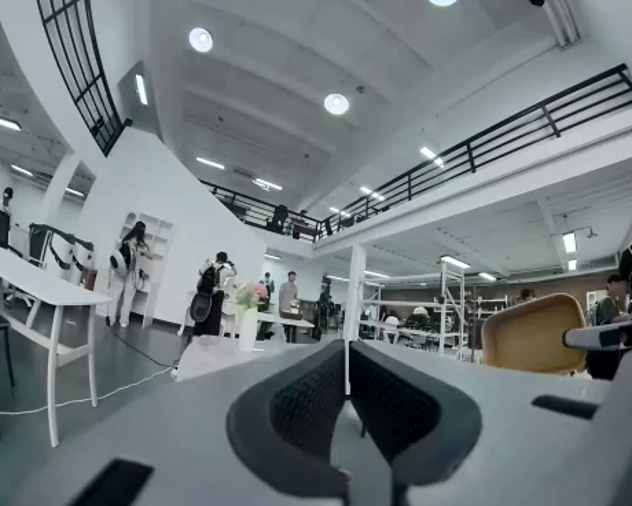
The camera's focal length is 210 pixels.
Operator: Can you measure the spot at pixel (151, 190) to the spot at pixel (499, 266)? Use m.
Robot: 8.56 m
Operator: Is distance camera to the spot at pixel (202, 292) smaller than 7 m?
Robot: yes
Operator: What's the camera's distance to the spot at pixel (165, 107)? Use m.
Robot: 4.39 m
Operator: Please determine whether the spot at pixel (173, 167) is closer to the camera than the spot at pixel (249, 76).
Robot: yes
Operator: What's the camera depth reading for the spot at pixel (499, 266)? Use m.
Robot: 4.60 m
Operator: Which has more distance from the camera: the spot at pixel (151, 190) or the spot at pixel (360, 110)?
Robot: the spot at pixel (360, 110)
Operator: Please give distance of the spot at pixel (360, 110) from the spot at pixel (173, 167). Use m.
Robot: 4.75 m
